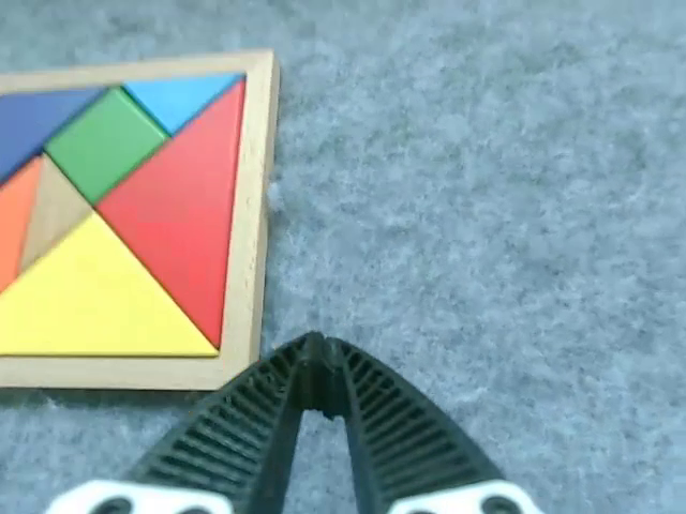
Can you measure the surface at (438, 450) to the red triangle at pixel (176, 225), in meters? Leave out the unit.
0.111
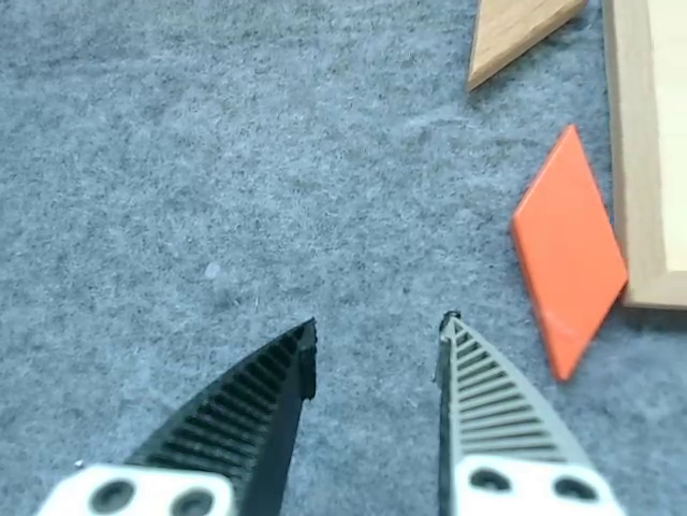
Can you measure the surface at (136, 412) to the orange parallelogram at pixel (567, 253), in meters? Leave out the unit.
0.140
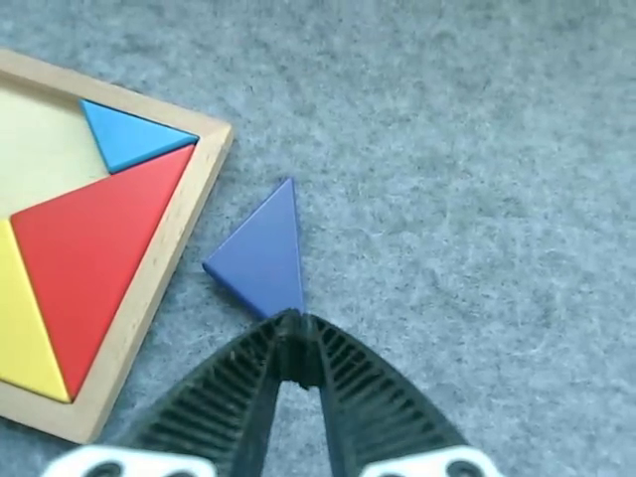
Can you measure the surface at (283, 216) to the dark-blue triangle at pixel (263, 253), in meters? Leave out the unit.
0.016
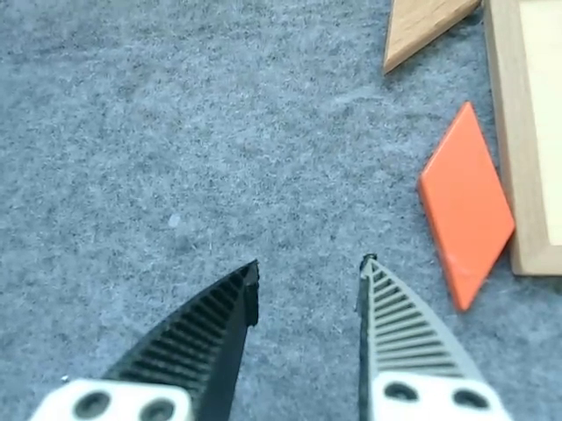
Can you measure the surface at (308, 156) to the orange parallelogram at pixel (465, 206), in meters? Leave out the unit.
0.060
